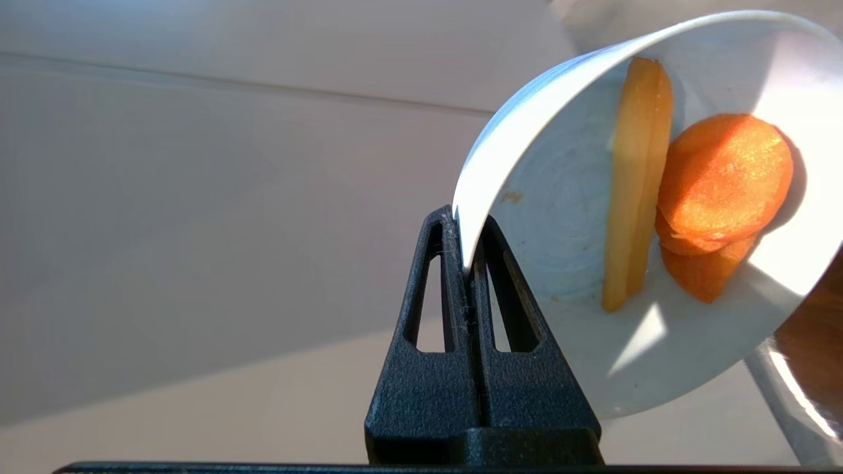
**What's the minimum gripper opening that fits around the yellow stick? Report lengths in cm. Number only.**
1.4

**dist the dish to the yellow stick? Report lengths in cm. Number only.**
3.3

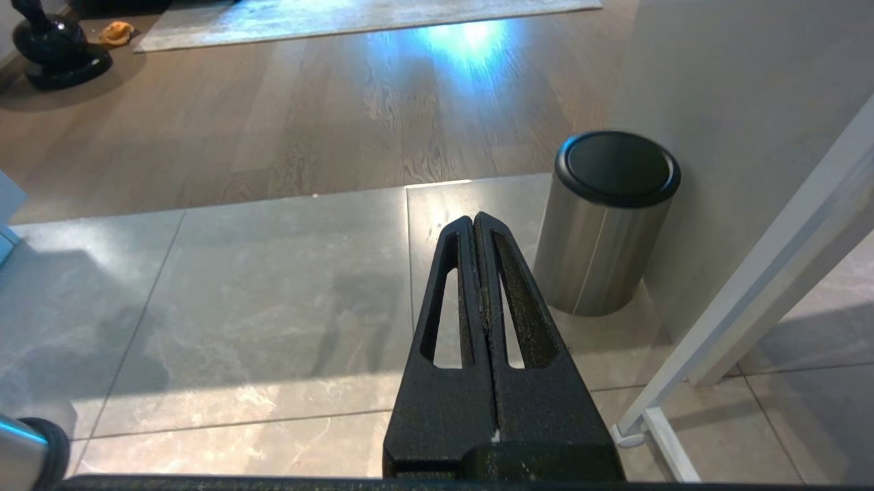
**What's the minimum gripper opening that fits around the steel bin? Report lengths in cm. Number only.**
19.2

